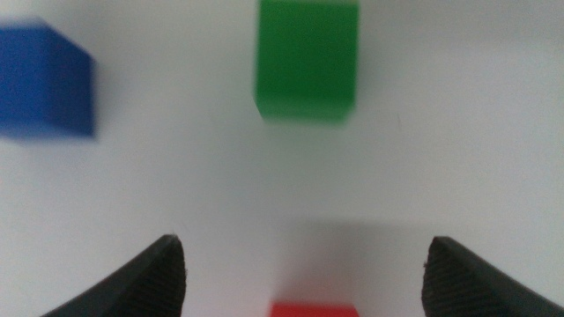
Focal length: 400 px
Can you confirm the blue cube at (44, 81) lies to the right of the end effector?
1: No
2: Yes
1: No
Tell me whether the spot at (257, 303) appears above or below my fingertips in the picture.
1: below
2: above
1: below
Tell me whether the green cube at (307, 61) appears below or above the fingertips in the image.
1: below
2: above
2: above
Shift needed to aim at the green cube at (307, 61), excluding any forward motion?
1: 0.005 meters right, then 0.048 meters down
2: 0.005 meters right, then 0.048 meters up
2: 0.005 meters right, then 0.048 meters up
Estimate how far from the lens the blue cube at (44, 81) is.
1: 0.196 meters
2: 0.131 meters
1: 0.196 meters
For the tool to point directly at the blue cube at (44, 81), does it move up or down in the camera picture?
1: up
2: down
1: up
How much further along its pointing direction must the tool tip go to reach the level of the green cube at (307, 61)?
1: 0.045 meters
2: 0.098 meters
2: 0.098 meters
